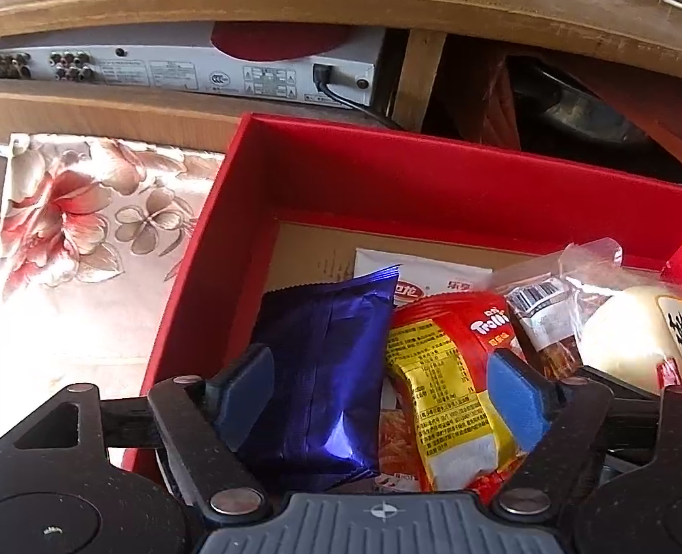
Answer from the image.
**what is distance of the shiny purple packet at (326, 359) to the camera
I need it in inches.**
7.7 inches

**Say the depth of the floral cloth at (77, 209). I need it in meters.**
0.277 meters

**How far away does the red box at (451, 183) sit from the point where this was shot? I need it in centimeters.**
24.6 centimeters

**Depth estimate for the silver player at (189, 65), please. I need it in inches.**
11.1 inches

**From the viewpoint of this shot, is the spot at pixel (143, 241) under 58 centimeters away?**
yes

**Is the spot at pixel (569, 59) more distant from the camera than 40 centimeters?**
no

